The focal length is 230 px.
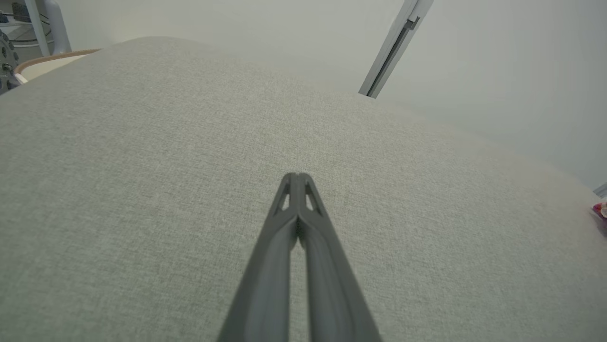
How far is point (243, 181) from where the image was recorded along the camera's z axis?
205mm

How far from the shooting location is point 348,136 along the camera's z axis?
30.5 centimetres

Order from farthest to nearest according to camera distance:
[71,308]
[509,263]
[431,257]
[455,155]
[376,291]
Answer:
1. [455,155]
2. [509,263]
3. [431,257]
4. [376,291]
5. [71,308]

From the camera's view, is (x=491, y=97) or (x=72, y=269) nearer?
(x=72, y=269)

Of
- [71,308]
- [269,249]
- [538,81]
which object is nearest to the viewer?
[269,249]

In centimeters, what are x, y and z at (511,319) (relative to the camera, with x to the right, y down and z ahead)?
(18.2, 13.6, 19.2)

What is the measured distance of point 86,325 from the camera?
118 mm

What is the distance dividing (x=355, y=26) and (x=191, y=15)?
0.486 meters

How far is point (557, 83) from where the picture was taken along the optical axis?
67.6cm

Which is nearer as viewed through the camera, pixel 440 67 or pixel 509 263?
pixel 509 263

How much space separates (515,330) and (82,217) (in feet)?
1.147

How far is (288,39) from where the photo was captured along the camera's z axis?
2.270 feet

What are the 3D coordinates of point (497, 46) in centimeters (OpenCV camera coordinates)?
(55.2, -33.4, 64.1)

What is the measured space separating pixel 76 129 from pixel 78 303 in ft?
0.500

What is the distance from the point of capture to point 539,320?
19.8 cm

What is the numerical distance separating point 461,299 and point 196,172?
0.821ft

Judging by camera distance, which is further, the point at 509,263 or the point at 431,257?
the point at 509,263

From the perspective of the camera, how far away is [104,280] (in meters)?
0.133

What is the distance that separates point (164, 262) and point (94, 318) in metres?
0.043

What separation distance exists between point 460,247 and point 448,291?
0.053 m

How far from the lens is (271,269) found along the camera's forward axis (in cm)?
6.3

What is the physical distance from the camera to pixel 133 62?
1.011 ft

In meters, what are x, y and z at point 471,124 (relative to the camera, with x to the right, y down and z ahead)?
(0.582, -0.137, 0.797)
